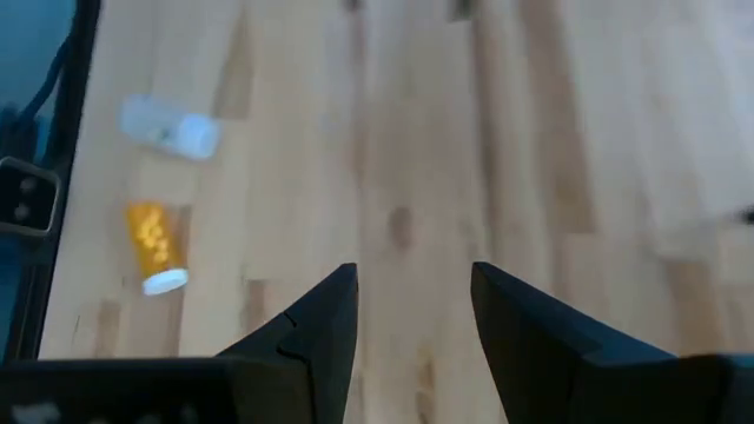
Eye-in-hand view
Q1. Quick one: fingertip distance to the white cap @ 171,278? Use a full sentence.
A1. From the end effector fingertips to the white cap @ 171,278 it is 21.4 centimeters.

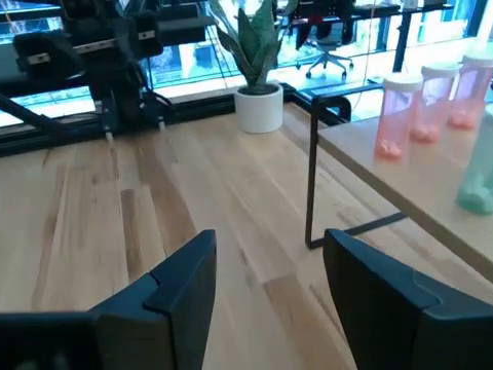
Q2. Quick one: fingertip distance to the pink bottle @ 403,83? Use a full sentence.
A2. From the end effector fingertips to the pink bottle @ 403,83 it is 17.8 centimeters.

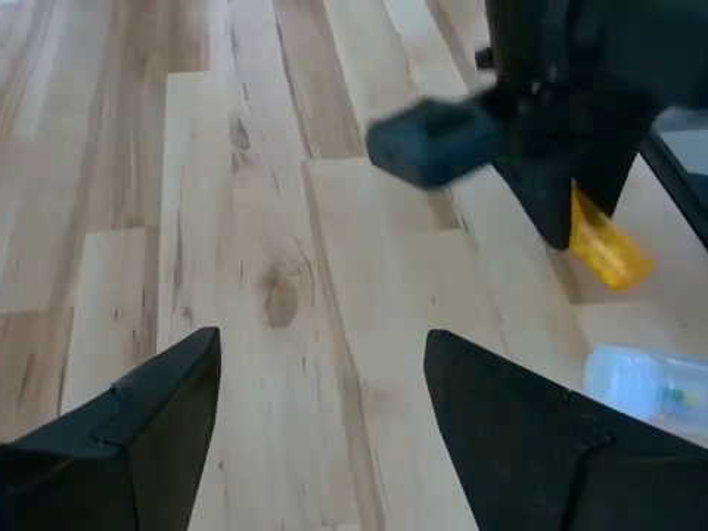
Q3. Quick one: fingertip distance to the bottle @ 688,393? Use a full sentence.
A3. From the end effector fingertips to the bottle @ 688,393 it is 20.5 centimeters.

